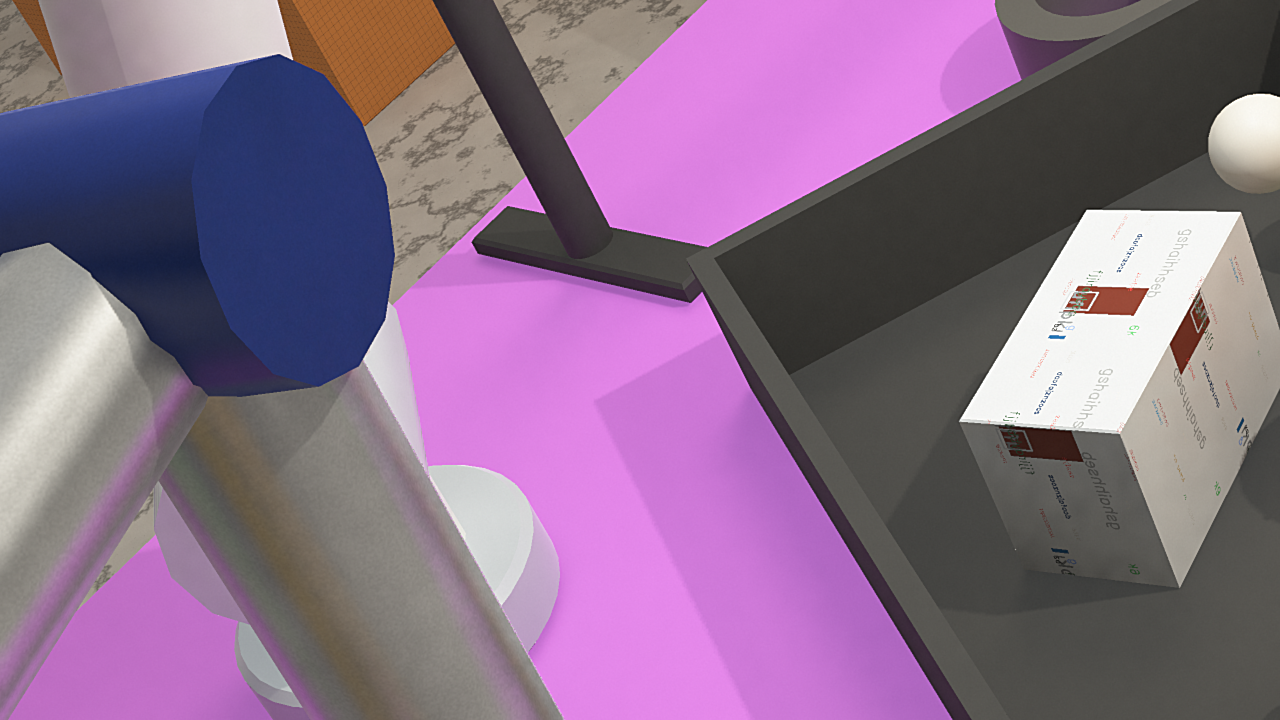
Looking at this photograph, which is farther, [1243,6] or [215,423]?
[1243,6]

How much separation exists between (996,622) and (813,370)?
0.646 ft

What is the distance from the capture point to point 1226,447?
898 millimetres

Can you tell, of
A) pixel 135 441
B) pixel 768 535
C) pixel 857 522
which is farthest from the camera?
pixel 768 535

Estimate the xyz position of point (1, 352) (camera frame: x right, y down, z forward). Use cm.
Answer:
(-11.3, -0.1, 42.9)

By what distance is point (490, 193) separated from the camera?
3200mm

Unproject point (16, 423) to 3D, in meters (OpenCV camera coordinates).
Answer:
(-0.109, 0.011, 0.424)

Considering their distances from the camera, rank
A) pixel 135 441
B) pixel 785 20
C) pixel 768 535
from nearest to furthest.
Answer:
pixel 135 441, pixel 768 535, pixel 785 20

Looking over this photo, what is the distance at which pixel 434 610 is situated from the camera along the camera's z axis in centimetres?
49.8

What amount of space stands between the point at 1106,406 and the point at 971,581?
109 millimetres

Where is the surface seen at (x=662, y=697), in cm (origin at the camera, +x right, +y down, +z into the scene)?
(0.9, 13.2, 94.5)

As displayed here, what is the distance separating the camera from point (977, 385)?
1009 millimetres

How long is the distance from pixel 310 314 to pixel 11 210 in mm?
58

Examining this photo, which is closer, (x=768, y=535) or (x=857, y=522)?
(x=857, y=522)

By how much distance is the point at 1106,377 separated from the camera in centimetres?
85.5

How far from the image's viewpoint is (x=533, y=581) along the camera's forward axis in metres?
0.997

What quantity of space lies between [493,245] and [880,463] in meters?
0.318

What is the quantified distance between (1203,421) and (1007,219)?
0.657ft

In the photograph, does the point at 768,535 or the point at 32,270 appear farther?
the point at 768,535

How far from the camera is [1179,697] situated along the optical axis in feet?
2.739

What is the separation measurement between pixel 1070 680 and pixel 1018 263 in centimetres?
25.5

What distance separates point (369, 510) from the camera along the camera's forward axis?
1.582 ft

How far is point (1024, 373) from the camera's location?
0.875 m
